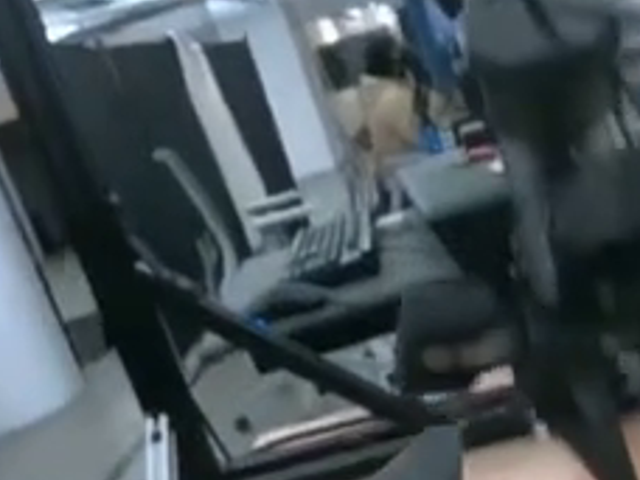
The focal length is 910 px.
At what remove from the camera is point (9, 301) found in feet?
12.224

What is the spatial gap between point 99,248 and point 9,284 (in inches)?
122.90

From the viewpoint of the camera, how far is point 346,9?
4882 millimetres

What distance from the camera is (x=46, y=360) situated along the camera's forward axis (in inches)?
148.69

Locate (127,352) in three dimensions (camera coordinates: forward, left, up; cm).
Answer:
(78.8, 15.5, -9.4)

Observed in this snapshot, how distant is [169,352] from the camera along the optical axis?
79.3cm

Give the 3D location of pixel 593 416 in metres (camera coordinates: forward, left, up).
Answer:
(0.357, -0.111, -0.072)

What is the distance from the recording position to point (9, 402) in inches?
146.49

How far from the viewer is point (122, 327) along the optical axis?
78.4 centimetres

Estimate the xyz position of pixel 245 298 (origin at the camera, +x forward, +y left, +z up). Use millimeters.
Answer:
(1229, 92, -79)

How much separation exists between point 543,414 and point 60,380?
3.623 meters

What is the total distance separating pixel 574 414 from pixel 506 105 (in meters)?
0.135

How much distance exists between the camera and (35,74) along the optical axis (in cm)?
74.9

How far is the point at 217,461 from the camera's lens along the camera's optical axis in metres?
0.822

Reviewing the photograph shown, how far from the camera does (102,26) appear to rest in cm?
473.8
